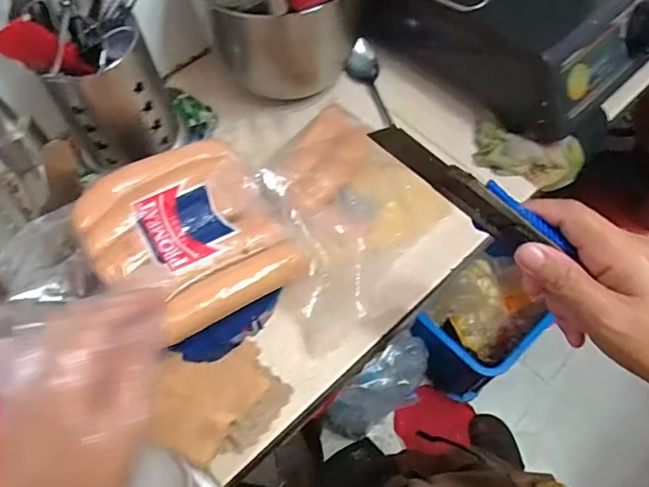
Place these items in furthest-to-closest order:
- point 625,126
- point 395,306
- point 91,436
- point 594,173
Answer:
1. point 594,173
2. point 625,126
3. point 395,306
4. point 91,436

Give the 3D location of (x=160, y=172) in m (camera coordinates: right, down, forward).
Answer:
(-0.144, -0.063, 0.433)

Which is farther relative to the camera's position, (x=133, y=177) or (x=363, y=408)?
(x=363, y=408)

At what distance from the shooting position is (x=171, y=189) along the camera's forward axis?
423 mm

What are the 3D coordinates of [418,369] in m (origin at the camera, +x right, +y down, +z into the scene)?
(0.183, 0.244, 0.955)

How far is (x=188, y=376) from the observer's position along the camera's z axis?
413 millimetres

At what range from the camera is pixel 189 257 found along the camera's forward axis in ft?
1.288

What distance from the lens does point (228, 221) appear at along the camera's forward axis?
16.30 inches

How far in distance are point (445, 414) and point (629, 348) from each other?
3.384 ft

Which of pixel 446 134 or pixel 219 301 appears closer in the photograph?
pixel 219 301

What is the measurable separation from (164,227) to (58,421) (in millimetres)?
203

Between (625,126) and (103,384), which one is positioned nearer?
(103,384)

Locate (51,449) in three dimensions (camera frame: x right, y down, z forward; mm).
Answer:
(-123, 93, 221)

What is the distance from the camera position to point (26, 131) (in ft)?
1.326

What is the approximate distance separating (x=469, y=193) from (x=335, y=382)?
21.4cm

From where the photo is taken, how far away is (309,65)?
51.0 centimetres

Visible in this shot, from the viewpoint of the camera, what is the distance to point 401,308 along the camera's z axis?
1.465 ft

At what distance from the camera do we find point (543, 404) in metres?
1.380

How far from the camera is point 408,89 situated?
0.567m

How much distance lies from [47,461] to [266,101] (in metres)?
0.433

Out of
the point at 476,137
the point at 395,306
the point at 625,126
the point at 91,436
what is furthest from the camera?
the point at 625,126

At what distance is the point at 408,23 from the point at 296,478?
693 millimetres

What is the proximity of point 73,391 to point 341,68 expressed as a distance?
1.399 ft
